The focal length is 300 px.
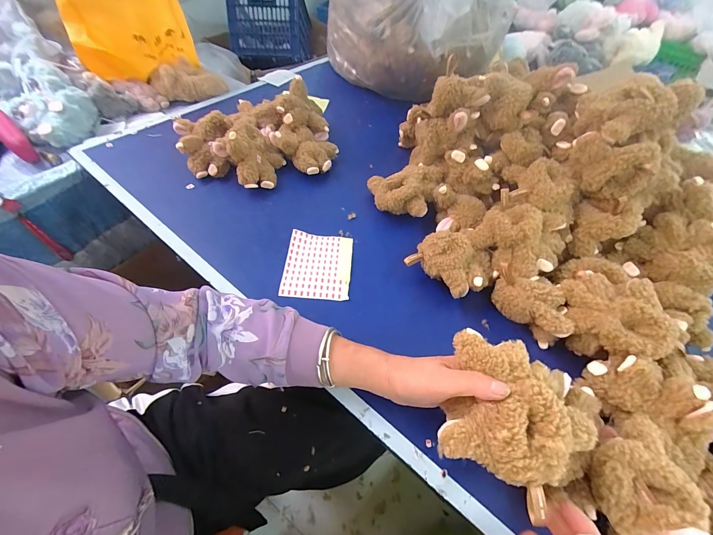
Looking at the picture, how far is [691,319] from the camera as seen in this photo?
1.322 feet

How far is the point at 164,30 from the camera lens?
653 millimetres

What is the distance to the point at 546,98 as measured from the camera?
48.5 centimetres

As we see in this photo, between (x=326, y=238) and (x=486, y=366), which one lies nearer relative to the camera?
(x=486, y=366)

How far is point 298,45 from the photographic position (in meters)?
1.40

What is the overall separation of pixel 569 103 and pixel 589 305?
0.35 metres

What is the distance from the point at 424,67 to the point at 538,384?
687 mm

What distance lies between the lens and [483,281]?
0.42 m

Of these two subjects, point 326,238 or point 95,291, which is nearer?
point 95,291

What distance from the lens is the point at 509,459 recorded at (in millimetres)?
244

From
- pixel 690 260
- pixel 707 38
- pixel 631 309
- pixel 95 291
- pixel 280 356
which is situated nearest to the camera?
pixel 95 291

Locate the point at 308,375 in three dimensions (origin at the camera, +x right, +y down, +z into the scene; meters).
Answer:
(-0.053, 0.119, 0.335)

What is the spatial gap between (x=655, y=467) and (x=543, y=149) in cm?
42.5

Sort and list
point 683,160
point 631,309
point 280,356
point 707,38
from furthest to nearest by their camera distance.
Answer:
point 707,38
point 683,160
point 631,309
point 280,356

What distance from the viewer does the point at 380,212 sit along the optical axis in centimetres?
55.2

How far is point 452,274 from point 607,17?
3.821 ft

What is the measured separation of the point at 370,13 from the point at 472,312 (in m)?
0.68

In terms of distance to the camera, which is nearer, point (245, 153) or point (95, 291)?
point (95, 291)

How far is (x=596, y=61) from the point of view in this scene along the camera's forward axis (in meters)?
0.98

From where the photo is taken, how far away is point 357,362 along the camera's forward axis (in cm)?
32.6

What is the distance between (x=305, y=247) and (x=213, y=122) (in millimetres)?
297

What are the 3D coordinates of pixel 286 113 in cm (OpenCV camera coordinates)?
(-13.3, -29.3, 58.1)

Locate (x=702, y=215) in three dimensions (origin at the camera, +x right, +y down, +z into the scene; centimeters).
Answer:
(48.3, -7.3, 42.6)
